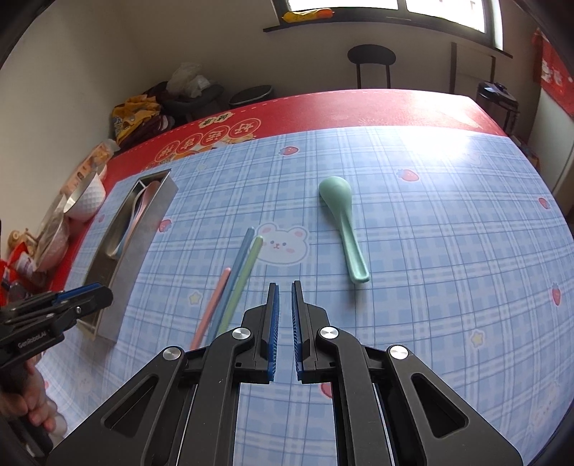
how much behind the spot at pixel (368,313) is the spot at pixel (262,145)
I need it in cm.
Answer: 18.3 cm
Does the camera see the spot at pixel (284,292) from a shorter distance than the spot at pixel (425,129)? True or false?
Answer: True
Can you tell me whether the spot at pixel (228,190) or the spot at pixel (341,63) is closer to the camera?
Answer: The spot at pixel (228,190)
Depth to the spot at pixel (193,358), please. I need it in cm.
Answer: 6.9 cm
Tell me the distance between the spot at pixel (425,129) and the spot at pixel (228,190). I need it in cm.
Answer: 34.7 cm
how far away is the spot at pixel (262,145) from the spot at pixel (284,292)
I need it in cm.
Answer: 26.1 cm
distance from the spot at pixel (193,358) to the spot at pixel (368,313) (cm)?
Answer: 14.8 cm
